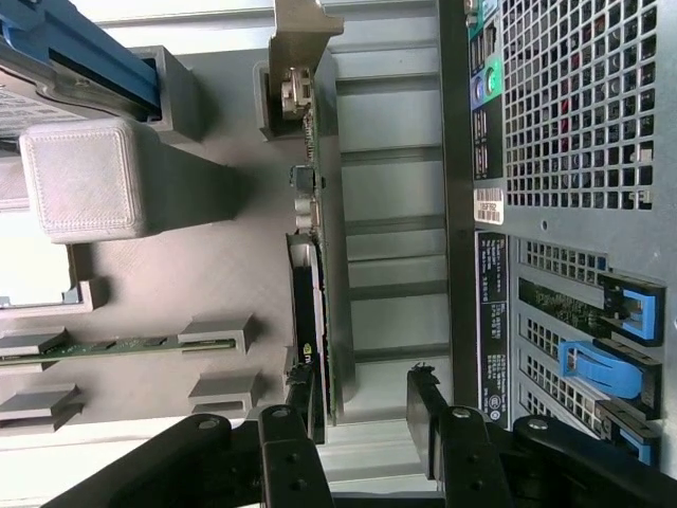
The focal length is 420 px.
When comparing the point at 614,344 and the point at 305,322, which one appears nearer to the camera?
the point at 614,344

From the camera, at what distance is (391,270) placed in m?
0.251

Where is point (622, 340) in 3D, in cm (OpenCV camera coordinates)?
(8.2, 2.3, 11.8)

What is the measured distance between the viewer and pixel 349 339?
25.4 cm

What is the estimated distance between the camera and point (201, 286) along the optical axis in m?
0.244

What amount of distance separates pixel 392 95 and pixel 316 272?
0.411 ft

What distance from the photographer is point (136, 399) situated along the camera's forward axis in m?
0.251

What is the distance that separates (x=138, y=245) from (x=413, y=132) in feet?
0.560

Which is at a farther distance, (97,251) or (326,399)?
(97,251)

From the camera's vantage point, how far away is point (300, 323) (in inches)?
6.73

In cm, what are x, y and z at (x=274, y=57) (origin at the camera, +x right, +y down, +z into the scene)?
(-2.0, -6.5, 13.4)

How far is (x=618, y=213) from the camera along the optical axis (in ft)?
0.384

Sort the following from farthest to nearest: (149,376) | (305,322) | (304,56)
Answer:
(149,376), (305,322), (304,56)

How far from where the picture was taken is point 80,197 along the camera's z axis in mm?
98

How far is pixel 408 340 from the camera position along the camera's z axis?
258 mm

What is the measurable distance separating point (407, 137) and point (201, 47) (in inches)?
4.96

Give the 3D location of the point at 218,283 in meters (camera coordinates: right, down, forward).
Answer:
(-0.070, 0.014, 0.244)

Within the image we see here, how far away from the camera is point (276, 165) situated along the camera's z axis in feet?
0.771

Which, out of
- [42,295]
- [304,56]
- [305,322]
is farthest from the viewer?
[42,295]

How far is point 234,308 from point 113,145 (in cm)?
16.0

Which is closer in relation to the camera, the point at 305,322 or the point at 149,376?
the point at 305,322

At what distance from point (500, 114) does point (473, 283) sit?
0.093m

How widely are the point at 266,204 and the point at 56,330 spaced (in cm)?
14.3
